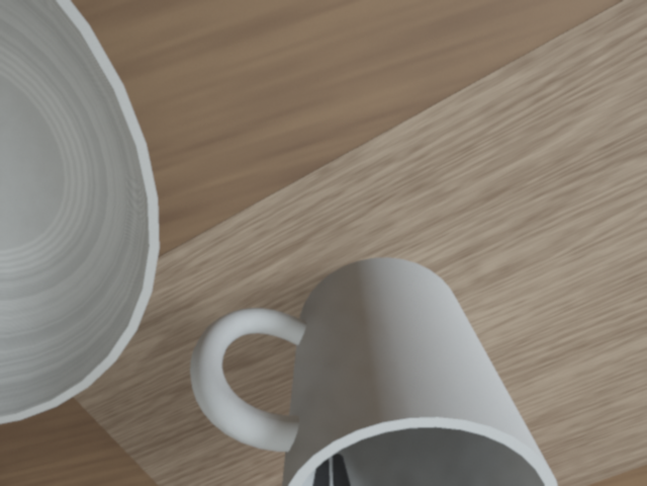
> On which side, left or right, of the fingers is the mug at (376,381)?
Right.
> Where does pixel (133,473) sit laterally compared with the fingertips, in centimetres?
Left 10.6 centimetres.
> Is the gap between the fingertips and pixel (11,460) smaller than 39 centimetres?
Yep.
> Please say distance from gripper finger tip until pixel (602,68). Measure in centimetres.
16.7 centimetres.
